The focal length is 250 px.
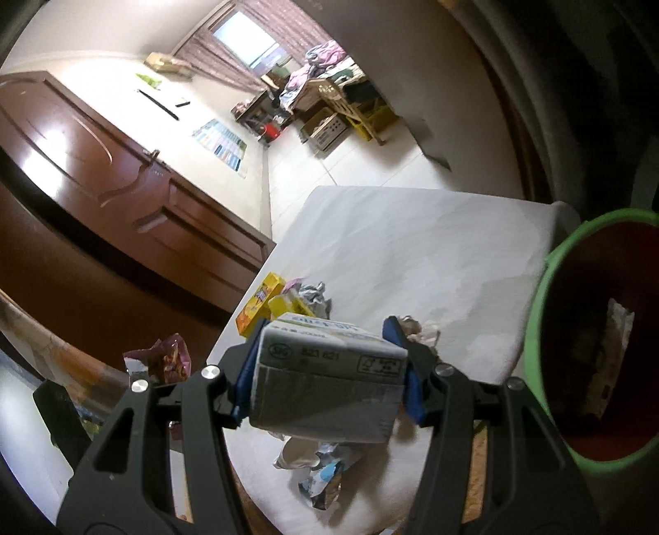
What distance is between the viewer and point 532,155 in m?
0.22

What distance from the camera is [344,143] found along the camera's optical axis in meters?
1.74

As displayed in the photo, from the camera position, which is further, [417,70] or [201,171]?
[201,171]

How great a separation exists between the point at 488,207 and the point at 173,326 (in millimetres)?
698

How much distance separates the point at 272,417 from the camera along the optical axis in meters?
0.07

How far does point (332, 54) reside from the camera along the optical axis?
5.723 ft

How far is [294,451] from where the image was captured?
204 mm

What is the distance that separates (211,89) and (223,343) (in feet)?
14.09

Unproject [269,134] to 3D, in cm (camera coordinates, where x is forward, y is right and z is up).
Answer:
(366.2, -92.9, 200.1)

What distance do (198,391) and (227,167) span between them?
2.21 m

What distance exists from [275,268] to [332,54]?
223.5cm

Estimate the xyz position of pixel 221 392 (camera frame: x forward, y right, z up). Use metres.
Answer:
(0.068, -0.034, -0.043)

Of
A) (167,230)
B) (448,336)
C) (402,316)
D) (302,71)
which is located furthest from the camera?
(302,71)

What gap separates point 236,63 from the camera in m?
2.97

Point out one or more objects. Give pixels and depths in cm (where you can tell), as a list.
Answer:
- bin (544,329)
- white milk carton (330,383): 7.6 cm
- yellow carton (288,307)

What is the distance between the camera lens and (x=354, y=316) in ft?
1.08

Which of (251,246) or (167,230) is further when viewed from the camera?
(251,246)

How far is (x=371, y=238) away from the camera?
38.4cm
